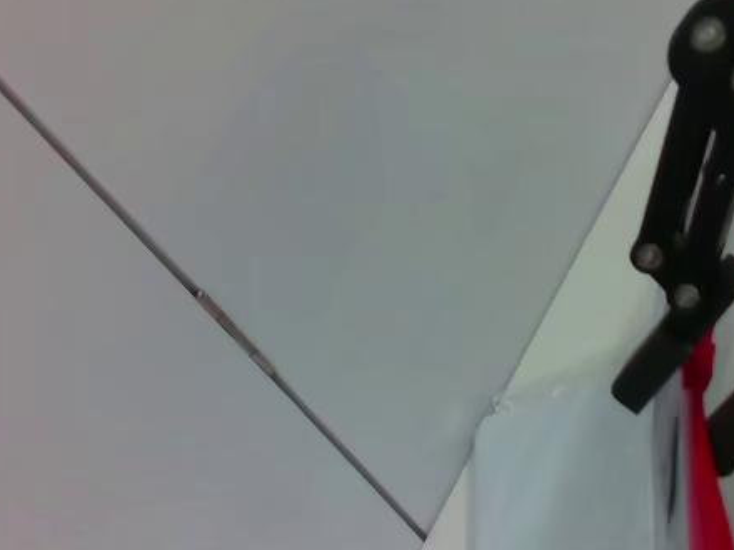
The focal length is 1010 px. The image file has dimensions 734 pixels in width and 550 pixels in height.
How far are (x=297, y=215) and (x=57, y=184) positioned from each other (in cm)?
10.1

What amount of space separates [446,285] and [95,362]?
17.9cm

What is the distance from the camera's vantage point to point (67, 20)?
13.28 inches

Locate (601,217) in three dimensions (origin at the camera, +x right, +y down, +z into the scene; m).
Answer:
(0.130, -0.032, 0.561)

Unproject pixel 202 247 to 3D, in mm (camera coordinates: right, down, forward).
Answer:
(-60, -10, 376)

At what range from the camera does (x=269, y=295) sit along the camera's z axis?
1.306 ft

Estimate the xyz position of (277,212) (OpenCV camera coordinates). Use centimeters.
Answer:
(-3.5, -2.5, 39.9)

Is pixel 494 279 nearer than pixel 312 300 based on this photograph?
No

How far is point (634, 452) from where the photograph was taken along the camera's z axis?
42.6cm

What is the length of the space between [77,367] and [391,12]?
202mm

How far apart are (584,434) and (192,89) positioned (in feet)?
0.740

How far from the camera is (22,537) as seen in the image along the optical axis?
1.089 feet

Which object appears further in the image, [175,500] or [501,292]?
[501,292]

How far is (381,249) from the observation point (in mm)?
440

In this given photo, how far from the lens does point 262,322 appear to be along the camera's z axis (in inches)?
15.59

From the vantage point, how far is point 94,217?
0.346 metres

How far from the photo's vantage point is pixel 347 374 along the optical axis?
42.9 centimetres

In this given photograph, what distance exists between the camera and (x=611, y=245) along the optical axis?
21.19 inches

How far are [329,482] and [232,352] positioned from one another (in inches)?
3.01

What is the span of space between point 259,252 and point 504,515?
16.2 cm

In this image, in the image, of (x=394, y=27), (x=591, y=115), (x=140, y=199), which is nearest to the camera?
(x=140, y=199)

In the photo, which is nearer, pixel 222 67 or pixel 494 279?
pixel 222 67

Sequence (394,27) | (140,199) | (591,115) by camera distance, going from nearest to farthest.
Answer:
(140,199) → (394,27) → (591,115)
